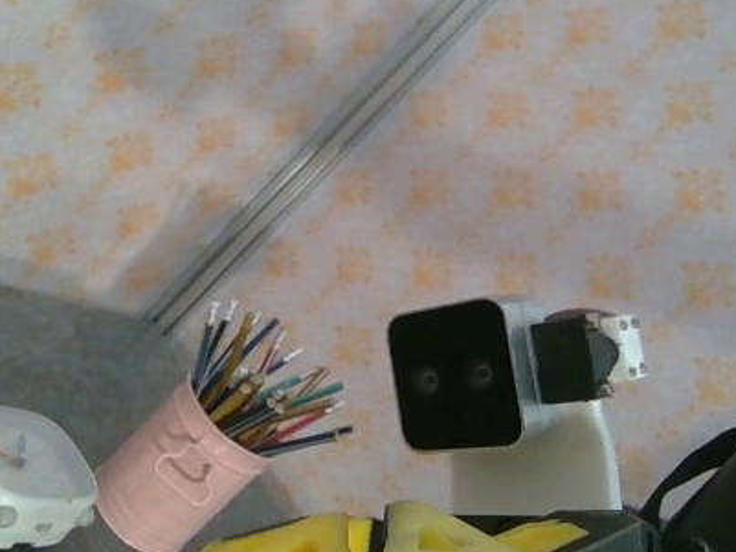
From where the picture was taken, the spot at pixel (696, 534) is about 9 in away.
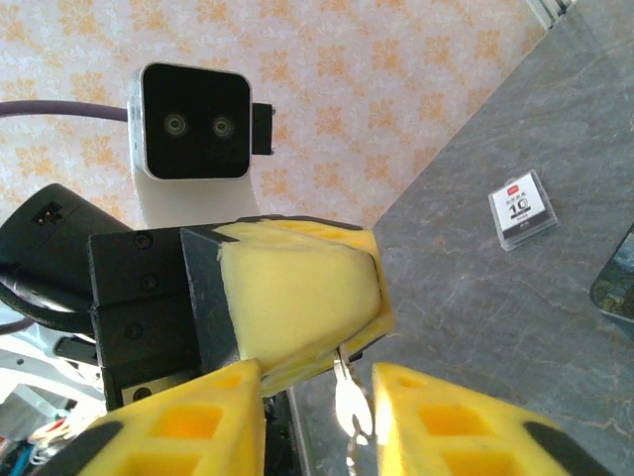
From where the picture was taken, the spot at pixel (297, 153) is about 26 in away.
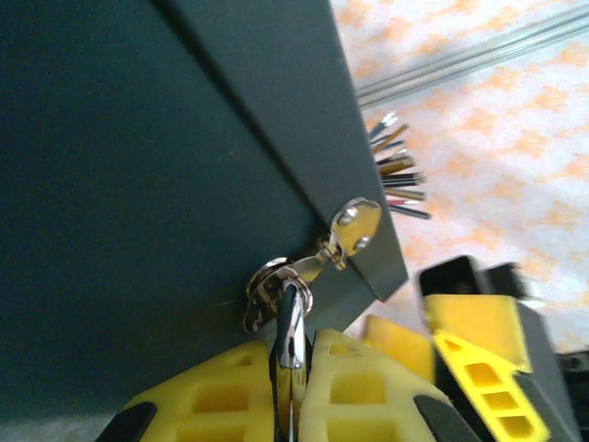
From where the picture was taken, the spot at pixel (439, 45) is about 27 in away.
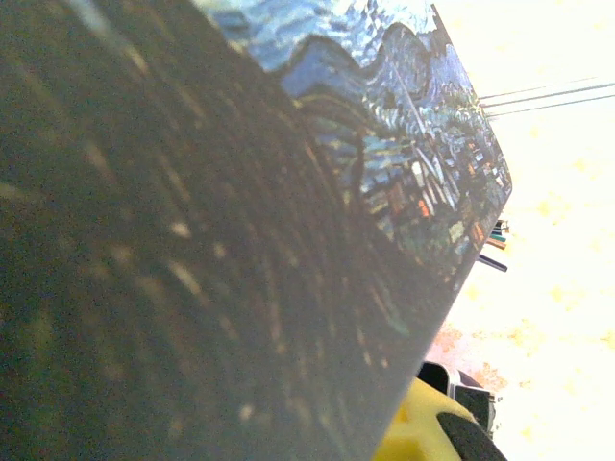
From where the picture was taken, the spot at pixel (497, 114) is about 27 in away.
